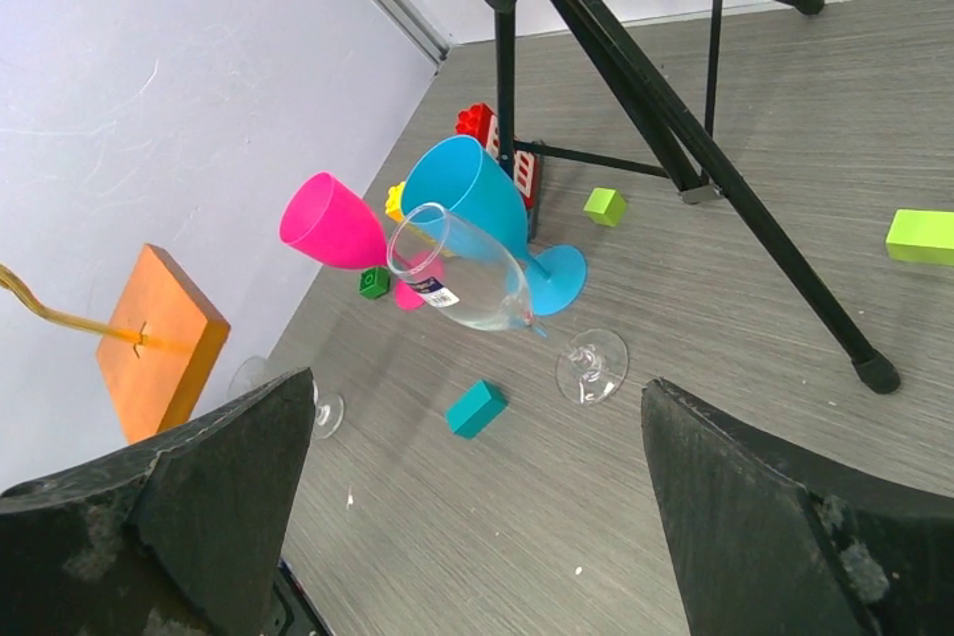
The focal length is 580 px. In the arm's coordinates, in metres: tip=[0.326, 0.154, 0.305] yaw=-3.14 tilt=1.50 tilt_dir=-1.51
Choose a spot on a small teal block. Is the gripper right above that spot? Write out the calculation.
Small teal block: pixel (482, 403)
Where the gripper would land: (769, 567)
Gap right in the picture ≈ -0.196 m
Gap up in the picture ≈ 0.155 m
Picture right, in the arm's axes = (cos(yaw), sin(yaw)) = (cos(-3.14), sin(-3.14)) = (-1.000, -0.002)
Picture up, in the arm's axes = (-sin(yaw), cos(yaw)) = (0.002, -1.000)
Move = gap right × picture right + gap up × picture up = -0.196 × (-1.000, -0.002) + 0.155 × (0.002, -1.000) = (0.196, -0.155) m
New position = tip + move = (0.326, 0.154) + (0.196, -0.155) = (0.522, -0.001) m
Distance to move = √(0.196² + (-0.155)²) = 0.250 m
Lined up (within 0.02 m)? 0.250 ≥ 0.02, so no
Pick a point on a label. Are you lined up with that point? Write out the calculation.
Label: pixel (428, 288)
Where the gripper would land: (769, 567)
Gap right in the picture ≈ -0.105 m
Gap up in the picture ≈ 0.135 m
Picture right, in the arm's axes = (cos(yaw), sin(yaw)) = (cos(-3.14), sin(-3.14)) = (-1.000, -0.002)
Picture up, in the arm's axes = (-sin(yaw), cos(yaw)) = (0.002, -1.000)
Move = gap right × picture right + gap up × picture up = -0.105 × (-1.000, -0.002) + 0.135 × (0.002, -1.000) = (0.105, -0.135) m
New position = tip + move = (0.326, 0.154) + (0.105, -0.135) = (0.431, 0.019) m
Distance to move = √(0.105² + (-0.135)²) = 0.171 m
Lined up (within 0.02 m)? 0.171 ≥ 0.02, so no
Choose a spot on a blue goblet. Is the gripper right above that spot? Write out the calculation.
Blue goblet: pixel (478, 202)
Where the gripper would land: (769, 567)
Gap right in the picture ≈ -0.100 m
Gap up in the picture ≈ 0.237 m
Picture right, in the arm's axes = (cos(yaw), sin(yaw)) = (cos(-3.14), sin(-3.14)) = (-1.000, -0.002)
Picture up, in the arm's axes = (-sin(yaw), cos(yaw)) = (0.002, -1.000)
Move = gap right × picture right + gap up × picture up = -0.100 × (-1.000, -0.002) + 0.237 × (0.002, -1.000) = (0.100, -0.237) m
New position = tip + move = (0.326, 0.154) + (0.100, -0.237) = (0.426, -0.083) m
Distance to move = √(0.100² + (-0.237)²) = 0.257 m
Lined up (within 0.02 m)? 0.257 ≥ 0.02, so no
